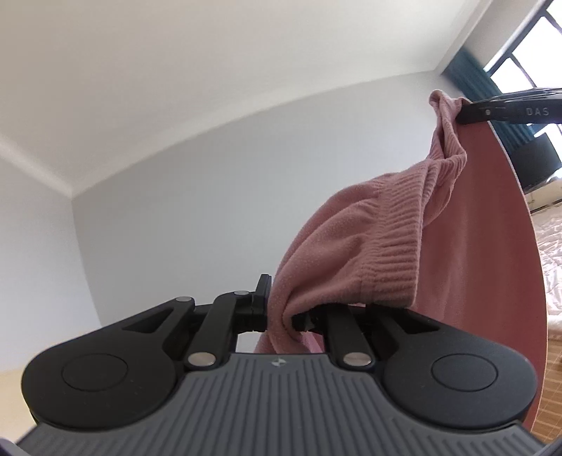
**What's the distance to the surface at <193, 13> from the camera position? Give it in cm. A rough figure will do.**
about 117 centimeters

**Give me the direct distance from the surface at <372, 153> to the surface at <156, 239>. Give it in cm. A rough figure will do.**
about 198 centimeters

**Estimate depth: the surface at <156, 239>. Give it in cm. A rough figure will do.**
about 192 centimeters

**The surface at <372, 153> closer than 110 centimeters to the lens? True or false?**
false

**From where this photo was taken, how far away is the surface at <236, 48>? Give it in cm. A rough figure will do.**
about 158 centimeters

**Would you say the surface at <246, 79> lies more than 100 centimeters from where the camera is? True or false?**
true

